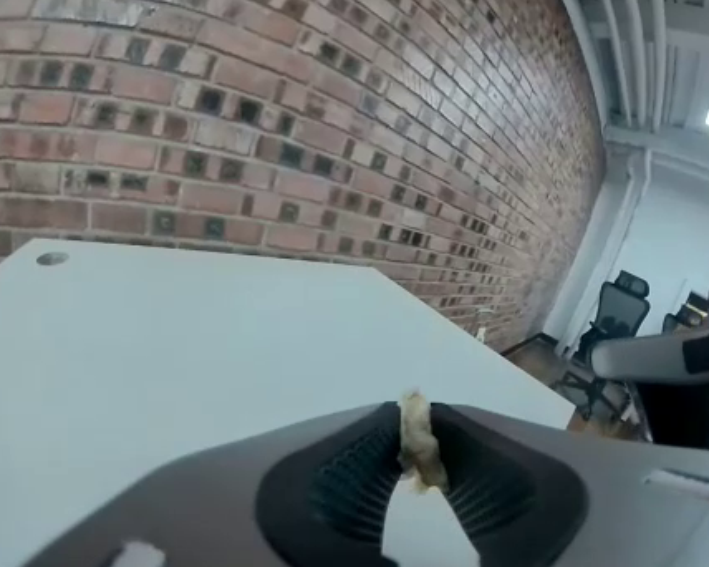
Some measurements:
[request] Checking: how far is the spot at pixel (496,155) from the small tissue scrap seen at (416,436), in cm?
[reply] 104.7
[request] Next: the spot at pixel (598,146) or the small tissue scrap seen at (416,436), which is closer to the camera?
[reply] small tissue scrap seen at (416,436)
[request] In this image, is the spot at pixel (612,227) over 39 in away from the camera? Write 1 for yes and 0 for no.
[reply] 1
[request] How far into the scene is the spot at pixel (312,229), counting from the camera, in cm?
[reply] 60.2
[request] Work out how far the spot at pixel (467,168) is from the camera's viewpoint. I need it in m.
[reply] 0.760
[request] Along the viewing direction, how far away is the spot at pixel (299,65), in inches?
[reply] 16.5
